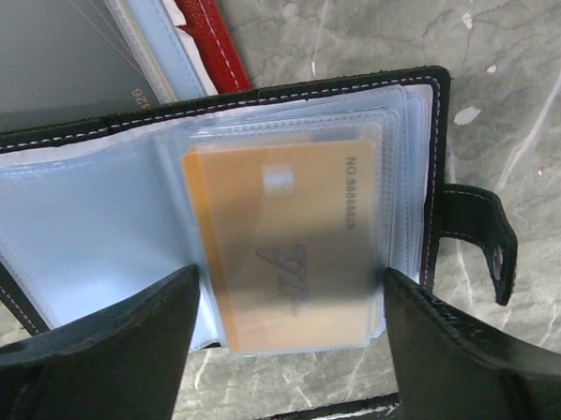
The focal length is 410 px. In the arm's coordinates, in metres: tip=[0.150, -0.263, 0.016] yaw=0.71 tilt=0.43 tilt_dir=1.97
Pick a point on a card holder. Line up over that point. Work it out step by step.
Card holder: pixel (57, 203)
Going straight down, the gripper lands at: (290, 274)
Error right in the image ≈ -0.069 m
Error up in the image ≈ 0.036 m
Image right, in the arm's axes = (cos(yaw), sin(yaw)) = (cos(0.71), sin(0.71)) = (0.758, 0.652)
Image up, in the arm's axes = (-sin(yaw), cos(yaw)) = (-0.652, 0.758)
Move = error right · image right + error up · image up = -0.069 · (0.758, 0.652) + 0.036 · (-0.652, 0.758) = (-0.076, -0.018) m
New position = tip + move = (0.150, -0.263) + (-0.076, -0.018) = (0.074, -0.281) m
Distance to move = √((-0.076)² + (-0.018)²) = 0.078 m
Lined up before moving (within 0.02 m)? 0.078 ≥ 0.02, so no
